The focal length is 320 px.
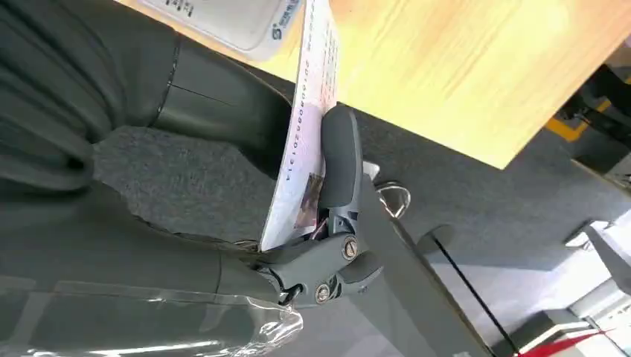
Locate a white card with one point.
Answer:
(306,111)

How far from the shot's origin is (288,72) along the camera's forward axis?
34.6cm
